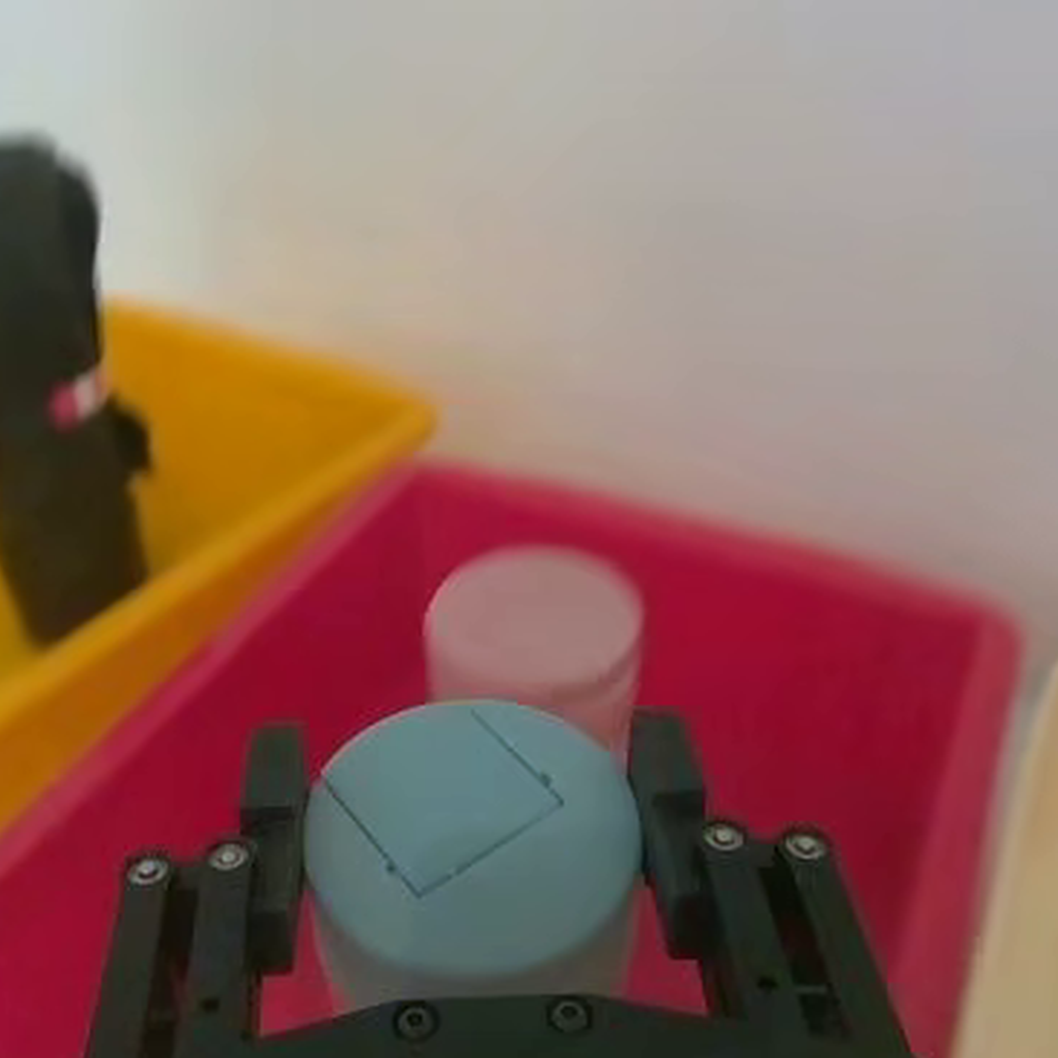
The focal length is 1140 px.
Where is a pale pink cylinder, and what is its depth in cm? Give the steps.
Pixel: (530, 646)
Opposite edges: (430, 605), (640, 660)
Apparent size = √((640 - 430)² + (660 - 605)²) = 217 px
Real size ≈ 5.0 cm
Depth = focal length · real size / apparent size = 1140 · 5.0 / 217 = 26.3 cm
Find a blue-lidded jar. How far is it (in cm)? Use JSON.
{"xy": [461, 839], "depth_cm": 15.4}
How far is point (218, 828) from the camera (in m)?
0.289
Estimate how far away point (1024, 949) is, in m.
0.274
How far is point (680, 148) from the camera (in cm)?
34.9
